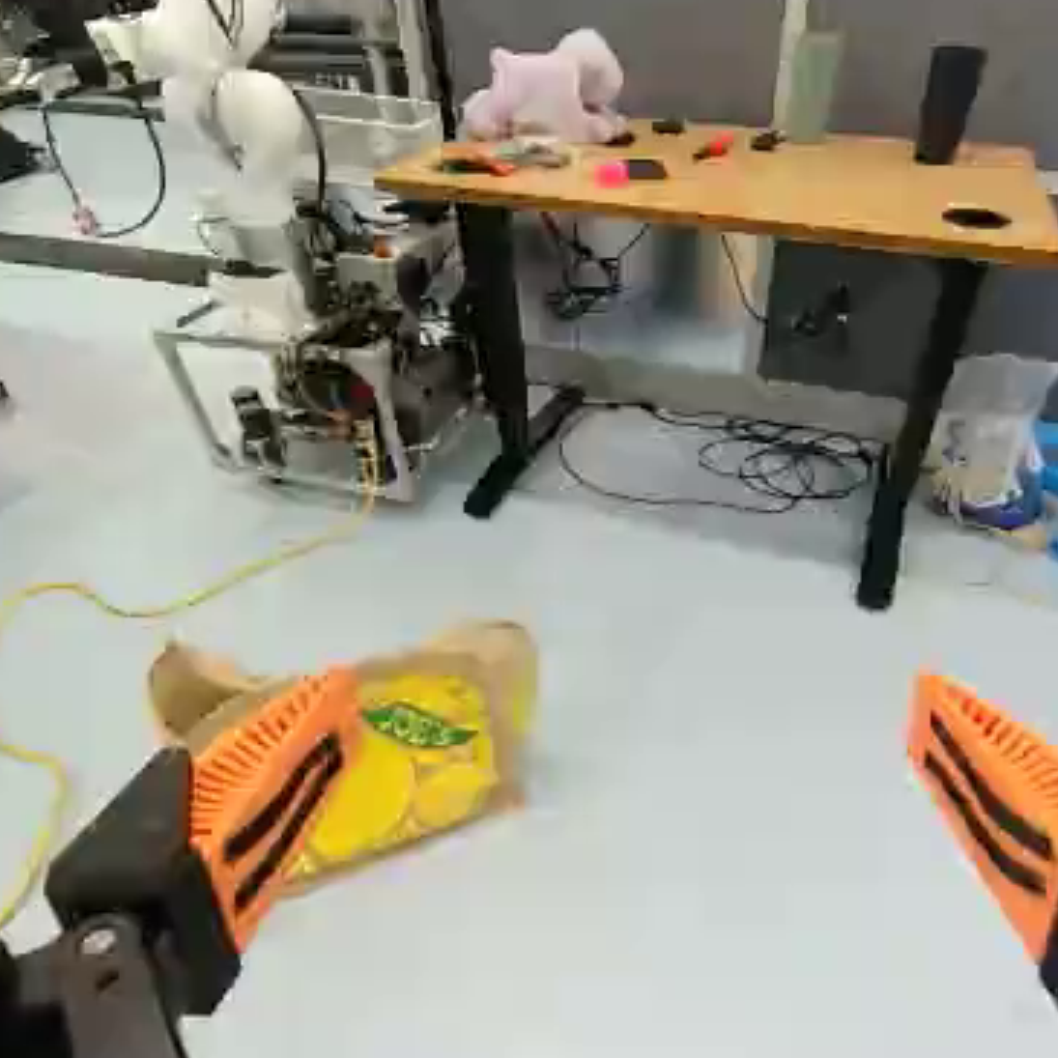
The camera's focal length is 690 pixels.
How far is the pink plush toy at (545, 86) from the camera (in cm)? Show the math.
Real span ≈ 23.6 cm
Endpoints: (491, 86), (621, 86)
Span in the image = 621 − 491 = 130 px
Depth = focal length × real span ÷ span in the image = 690 × 23.6 ÷ 130 = 125.3 cm
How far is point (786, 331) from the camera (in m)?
1.66
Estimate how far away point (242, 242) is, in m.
1.23
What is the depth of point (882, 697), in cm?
118.8
